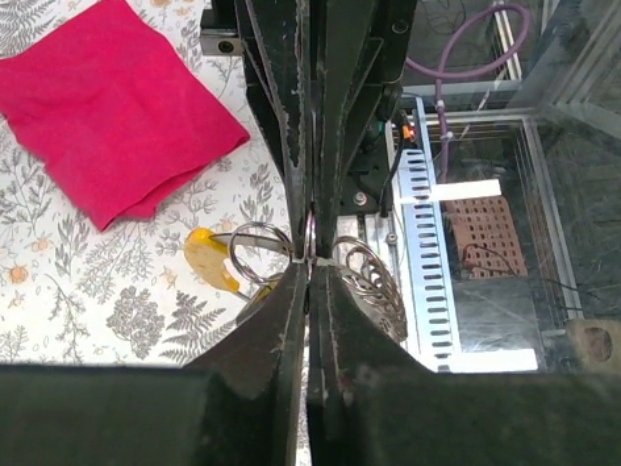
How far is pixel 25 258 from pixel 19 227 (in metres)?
0.04

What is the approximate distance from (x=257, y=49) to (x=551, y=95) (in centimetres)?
52.4

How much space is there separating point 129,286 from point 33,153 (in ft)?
0.66

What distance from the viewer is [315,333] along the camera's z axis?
9.5 cm

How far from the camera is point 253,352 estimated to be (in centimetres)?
8.4

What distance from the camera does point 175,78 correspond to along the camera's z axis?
605mm

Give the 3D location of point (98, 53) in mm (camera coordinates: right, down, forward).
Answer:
(-261, -220, 619)

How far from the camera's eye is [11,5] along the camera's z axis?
0.69 meters

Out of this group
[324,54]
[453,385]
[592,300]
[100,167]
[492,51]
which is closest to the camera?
[453,385]

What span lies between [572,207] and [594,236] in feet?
0.12

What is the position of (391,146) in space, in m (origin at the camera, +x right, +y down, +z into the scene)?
(0.091, -0.098, 0.575)

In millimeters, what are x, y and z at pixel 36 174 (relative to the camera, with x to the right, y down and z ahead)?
(-316, -68, 588)

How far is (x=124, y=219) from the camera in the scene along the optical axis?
1.842 feet

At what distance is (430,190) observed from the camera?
1.813 ft

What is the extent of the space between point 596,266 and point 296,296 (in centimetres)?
49.3

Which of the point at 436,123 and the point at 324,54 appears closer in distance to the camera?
the point at 324,54

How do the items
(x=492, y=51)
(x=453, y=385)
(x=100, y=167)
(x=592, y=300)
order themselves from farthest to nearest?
(x=492, y=51) > (x=100, y=167) > (x=592, y=300) > (x=453, y=385)

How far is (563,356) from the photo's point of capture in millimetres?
483

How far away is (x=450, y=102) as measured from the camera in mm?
591

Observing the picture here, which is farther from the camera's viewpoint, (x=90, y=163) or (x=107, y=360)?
(x=90, y=163)

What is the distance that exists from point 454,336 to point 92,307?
364 mm

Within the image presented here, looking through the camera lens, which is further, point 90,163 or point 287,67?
point 90,163

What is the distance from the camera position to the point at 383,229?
21.28 inches
